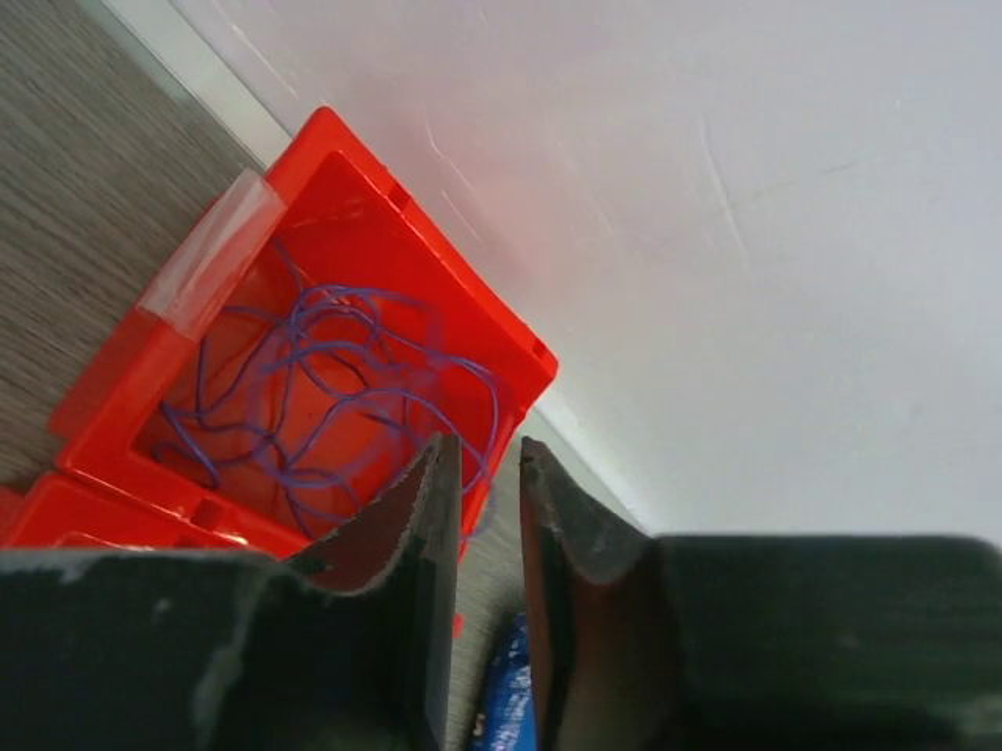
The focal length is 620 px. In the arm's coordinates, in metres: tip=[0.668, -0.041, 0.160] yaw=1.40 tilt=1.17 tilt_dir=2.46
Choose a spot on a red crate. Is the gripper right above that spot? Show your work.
Red crate: pixel (349, 227)
Going straight down, the gripper lands at: (229, 439)
Gap right in the image ≈ 0.017 m
Gap up in the image ≈ 0.076 m
Image right, in the arm's axes = (cos(yaw), sin(yaw)) = (cos(1.40), sin(1.40)) = (0.170, 0.985)
Image up, in the arm's axes = (-sin(yaw), cos(yaw)) = (-0.985, 0.170)
Move = gap right × image right + gap up × image up = 0.017 × (0.170, 0.985) + 0.076 × (-0.985, 0.170) = (-0.072, 0.030) m
Goal = tip + move = (0.668, -0.041) + (-0.072, 0.030) = (0.596, -0.011) m
Length of the move = √((-0.072)² + 0.030²) = 0.078 m
Lined up (within 0.02 m)? 0.078 ≥ 0.02, so no
